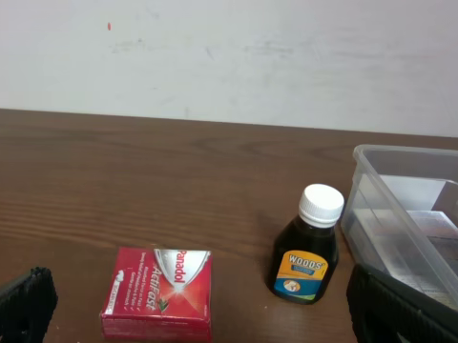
Relative to where the gripper currently aims, the red box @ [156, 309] lies 2.8 cm left and 12.7 cm down.
Of the container @ [413, 234] and the white cap, the one the claw is nearest to is the white cap.
Taken left-right from the claw, the bottle @ [304, 252] is located 8.9 cm right.
Projected onto the approach axis, the distance from the fingertips to the red box comes to 9.6 cm.
